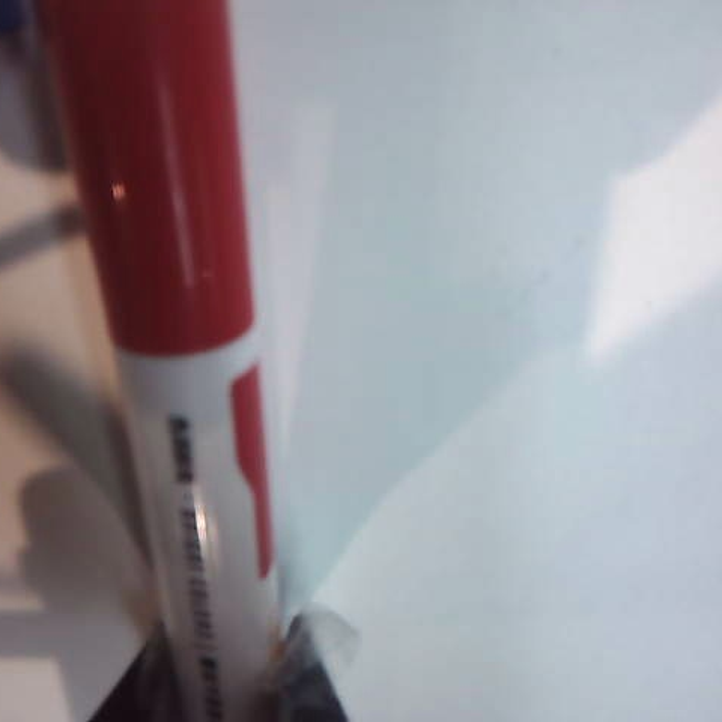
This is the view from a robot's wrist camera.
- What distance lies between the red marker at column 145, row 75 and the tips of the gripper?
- Around 0.07 metres, I'd say.
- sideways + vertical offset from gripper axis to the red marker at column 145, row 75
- The gripper should go 0.01 metres to the left and 0.07 metres up.
